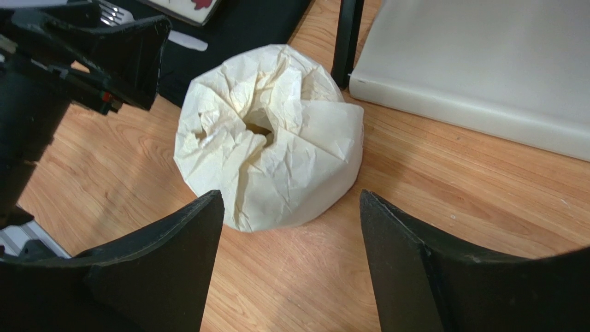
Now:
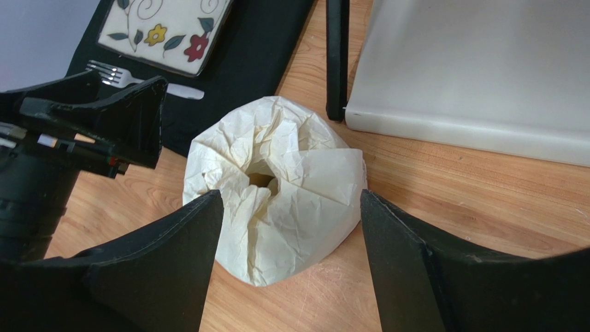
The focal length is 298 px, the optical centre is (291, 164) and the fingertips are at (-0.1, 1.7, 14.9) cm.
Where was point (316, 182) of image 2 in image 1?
[314, 133]
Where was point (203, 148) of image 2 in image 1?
[202, 88]
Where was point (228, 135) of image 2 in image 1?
[230, 79]
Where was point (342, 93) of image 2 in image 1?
[349, 60]
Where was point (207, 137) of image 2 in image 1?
[207, 80]
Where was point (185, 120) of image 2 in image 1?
[184, 70]
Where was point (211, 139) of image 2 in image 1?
[211, 82]
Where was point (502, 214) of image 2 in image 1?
[489, 197]
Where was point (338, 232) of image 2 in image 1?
[328, 191]
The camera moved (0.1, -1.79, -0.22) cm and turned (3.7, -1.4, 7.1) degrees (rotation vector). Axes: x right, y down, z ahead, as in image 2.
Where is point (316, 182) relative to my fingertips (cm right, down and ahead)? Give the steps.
Same point in image 1: (314, 133)
Lens distortion: small
Corrected for the turn = (314, 133) rotated by (-3.7, 1.4, -7.1) degrees = (318, 149)
Disparity in y = 149 - 182 = -33 px
Pixels from centre = 149 - 164 = -15 px
Depth = (focal length · move down - pixels from centre · move ahead) / disparity = (298 · (-1.79) - (-15) · (-0.22)) / (-33) = (-533.42 - 3.3) / (-33) = -536.72 / (-33) = 16.3 cm
Right of the camera = (x - centre x) · depth / focal length = (316 - 291) · 16.3 / 298 = 1.4 cm
Down from the camera = (y - centre y) · depth / focal length = (182 - 164) · 16.3 / 298 = 1.0 cm
From the fingertips = (right, down, depth) - fingertips = (1.4, 1.0, 16.3) - (-0.1, 1.7, 14.9) = (1.5, -0.7, 1.4) cm
Would the fingertips close on that exact spot? maybe
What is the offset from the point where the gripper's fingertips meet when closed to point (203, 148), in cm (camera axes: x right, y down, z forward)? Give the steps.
Same point in image 1: (202, 88)
Lens distortion: small
Corrected for the turn = (202, 88) rotated by (-3.7, 1.4, -7.1) degrees = (204, 119)
Disparity in y = 119 - 148 = -29 px
Pixels from centre = 119 - 164 = -45 px
Depth = (focal length · move down - pixels from centre · move ahead) / disparity = (298 · (-1.79) - (-45) · (-0.22)) / (-29) = (-533.42 - 9.9) / (-29) = -543.32 / (-29) = 18.7 cm
Right of the camera = (x - centre x) · depth / focal length = (203 - 291) · 18.7 / 298 = -5.5 cm
Down from the camera = (y - centre y) · depth / focal length = (148 - 164) · 18.7 / 298 = -1.0 cm
From the fingertips = (right, down, depth) - fingertips = (-5.5, -1.0, 18.7) - (-0.1, 1.7, 14.9) = (-5.4, -2.7, 3.8) cm
Would the fingertips close on that exact spot? no
